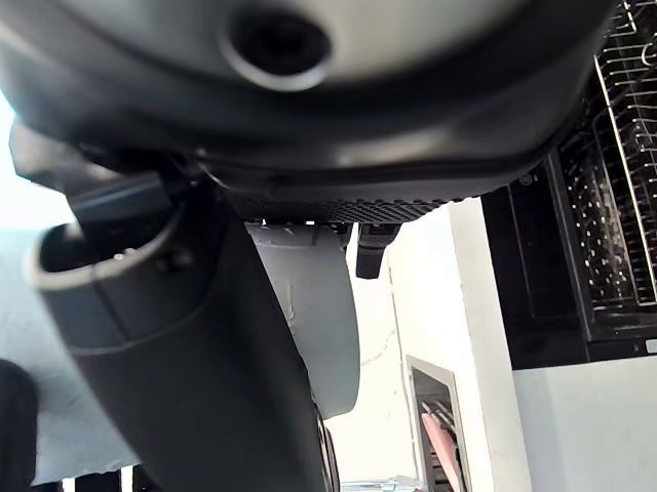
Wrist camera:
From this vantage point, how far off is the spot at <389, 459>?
It's 82.3 cm away.
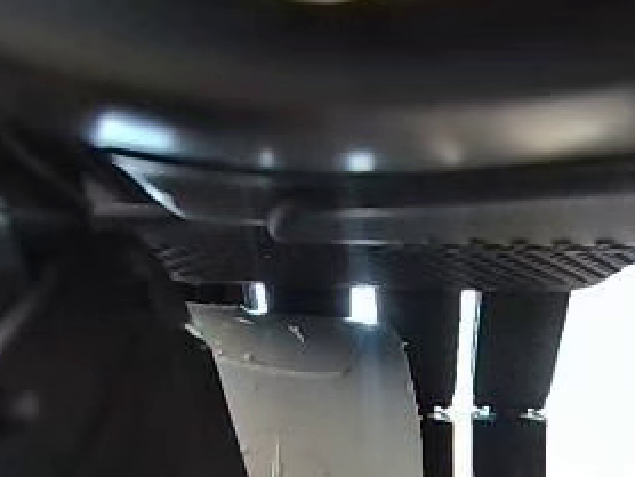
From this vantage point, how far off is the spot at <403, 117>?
It's 5.3 cm away.
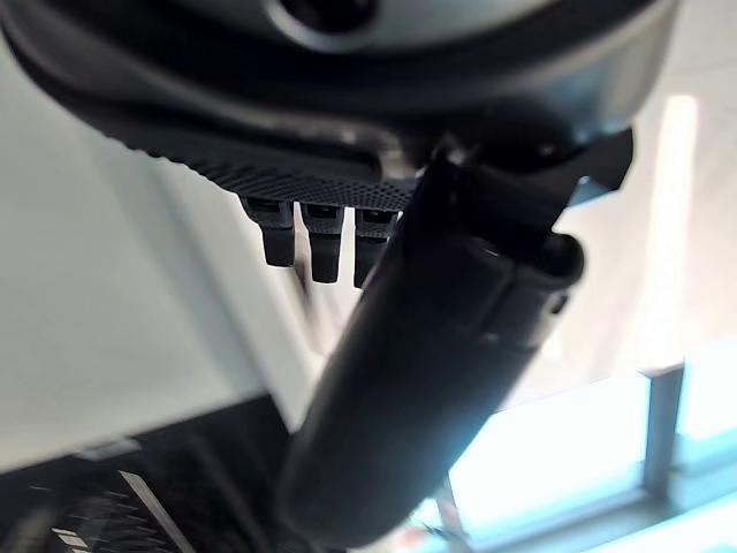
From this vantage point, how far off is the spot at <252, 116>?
It's 4.8 cm away.
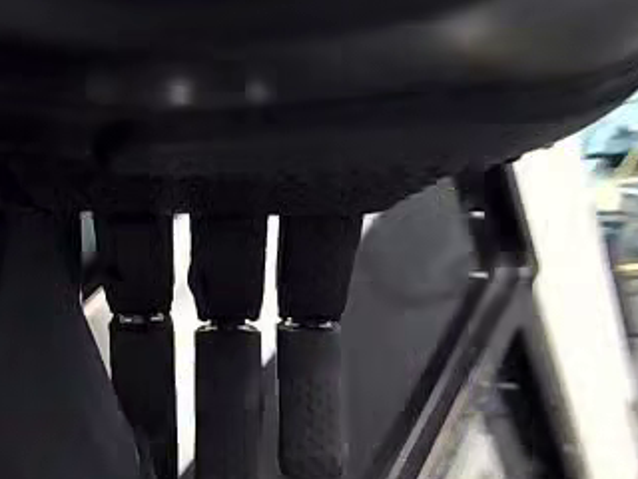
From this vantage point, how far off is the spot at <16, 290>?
It's 5.6 cm away.
